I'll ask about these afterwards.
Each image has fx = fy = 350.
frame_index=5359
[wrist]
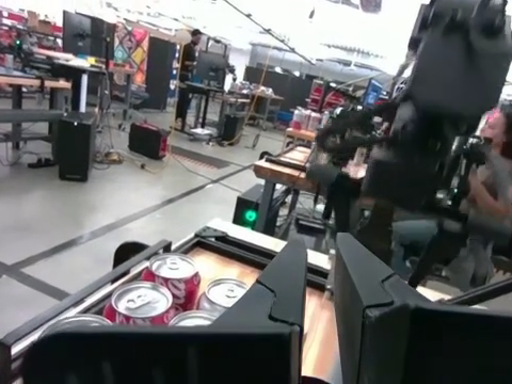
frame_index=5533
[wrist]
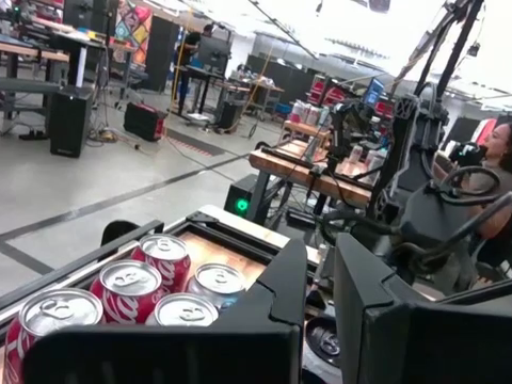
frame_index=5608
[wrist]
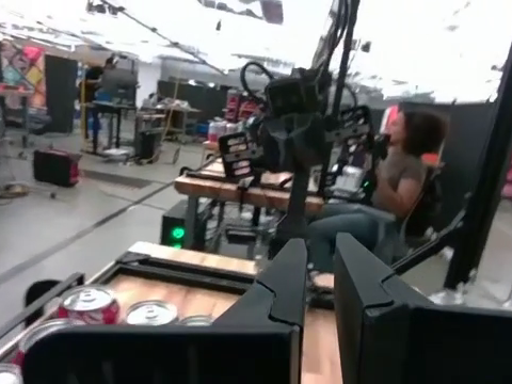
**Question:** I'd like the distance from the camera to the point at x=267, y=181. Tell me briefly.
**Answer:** About 2.00 m from the camera.

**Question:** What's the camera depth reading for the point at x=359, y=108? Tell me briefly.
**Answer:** Looks like 0.41 m.

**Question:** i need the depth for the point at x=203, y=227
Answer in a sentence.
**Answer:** I'd estimate 2.23 m.

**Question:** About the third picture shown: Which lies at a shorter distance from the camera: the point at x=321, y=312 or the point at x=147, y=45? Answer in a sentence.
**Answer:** I'd say the point at x=321, y=312.

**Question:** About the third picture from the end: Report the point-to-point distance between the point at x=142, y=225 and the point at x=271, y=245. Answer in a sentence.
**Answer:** They're about 2.20 m apart.

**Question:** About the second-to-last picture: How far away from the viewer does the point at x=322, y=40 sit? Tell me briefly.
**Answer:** Roughly 5.11 m.

